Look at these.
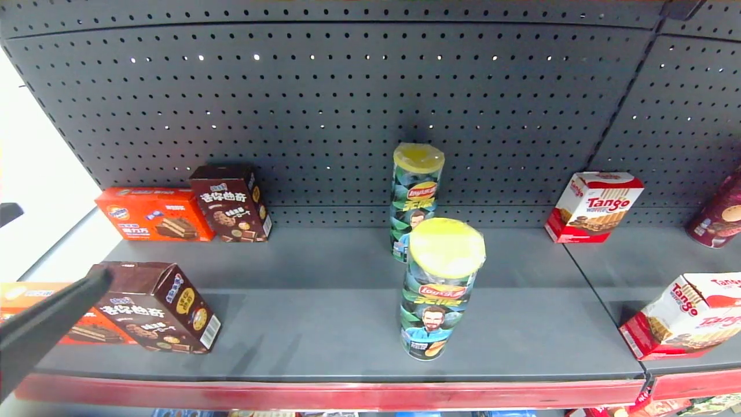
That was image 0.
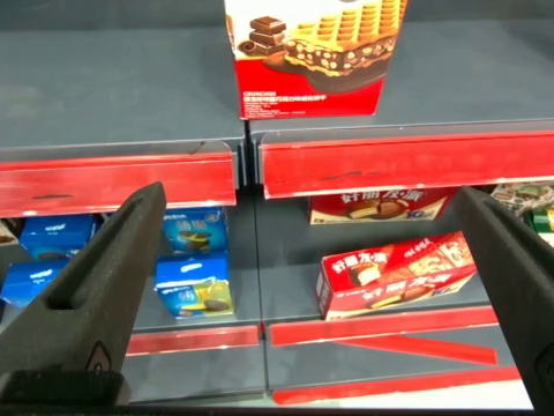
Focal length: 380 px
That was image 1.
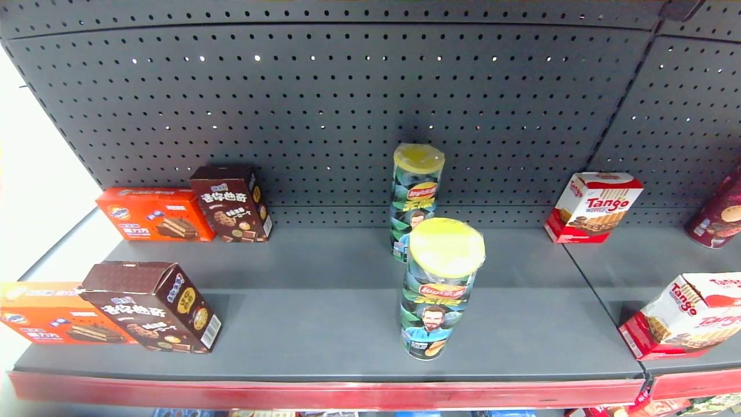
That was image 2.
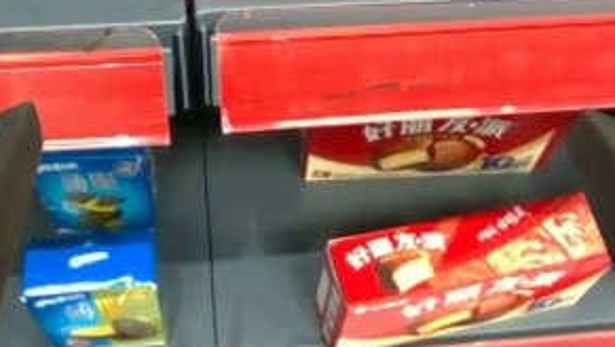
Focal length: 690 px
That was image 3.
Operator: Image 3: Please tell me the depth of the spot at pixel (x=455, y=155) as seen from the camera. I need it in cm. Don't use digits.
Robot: Sixty-seven centimetres.
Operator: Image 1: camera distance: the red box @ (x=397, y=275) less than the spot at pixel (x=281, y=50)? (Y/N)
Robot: N.
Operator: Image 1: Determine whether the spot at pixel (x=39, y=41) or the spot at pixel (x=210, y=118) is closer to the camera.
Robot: The spot at pixel (x=210, y=118).
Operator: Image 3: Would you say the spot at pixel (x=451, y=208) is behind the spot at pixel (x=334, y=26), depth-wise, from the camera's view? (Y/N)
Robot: Y.
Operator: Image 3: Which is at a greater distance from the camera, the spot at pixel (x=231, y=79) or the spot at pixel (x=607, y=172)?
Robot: The spot at pixel (x=231, y=79).
